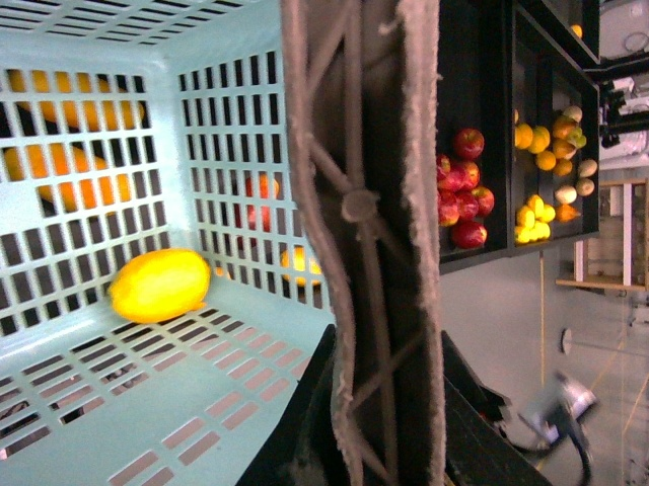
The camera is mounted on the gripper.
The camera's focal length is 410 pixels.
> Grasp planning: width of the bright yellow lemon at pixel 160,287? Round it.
0.05m.
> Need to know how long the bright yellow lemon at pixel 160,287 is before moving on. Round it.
0.08m.
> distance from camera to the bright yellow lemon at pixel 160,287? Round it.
0.31m.
